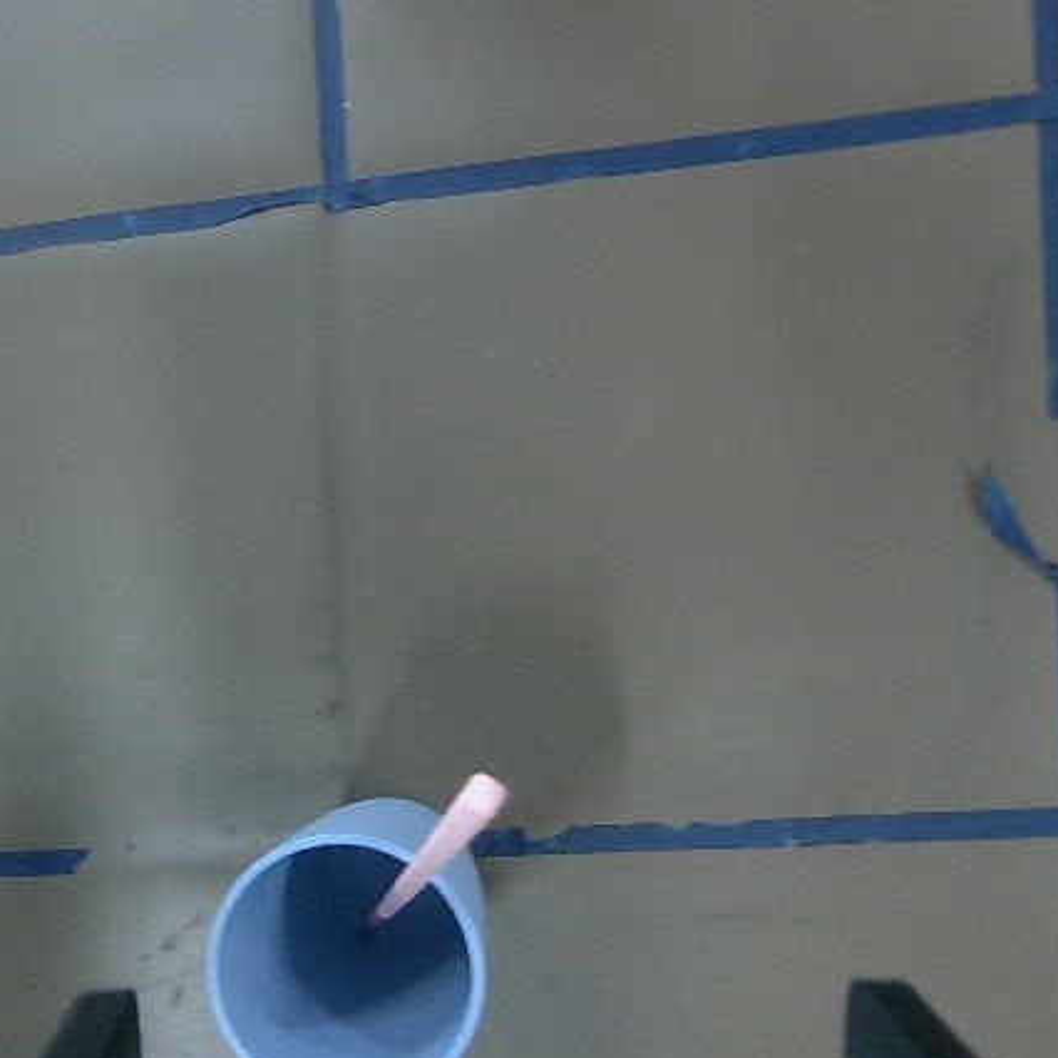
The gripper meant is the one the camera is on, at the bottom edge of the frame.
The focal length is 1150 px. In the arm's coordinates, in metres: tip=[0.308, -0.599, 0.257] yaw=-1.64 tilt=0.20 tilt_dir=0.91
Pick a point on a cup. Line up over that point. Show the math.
Cup: at (348, 1017)
Going straight down, the gripper lands at: (553, 766)
Gap right in the image ≈ -0.066 m
Gap up in the image ≈ -0.075 m
Image right, in the arm's axes = (cos(yaw), sin(yaw)) = (cos(-1.64), sin(-1.64)) = (-0.069, -0.998)
Image up, in the arm's axes = (-sin(yaw), cos(yaw)) = (0.998, -0.069)
Move = gap right × image right + gap up × image up = -0.066 × (-0.069, -0.998) + (-0.075) × (0.998, -0.069) = (-0.070, 0.071) m
Target = tip + move = (0.308, -0.599) + (-0.070, 0.071) = (0.238, -0.528) m
Distance to move = √((-0.070)² + 0.071²) = 0.100 m
Lined up already (within 0.02 m)? 0.100 ≥ 0.02, so no
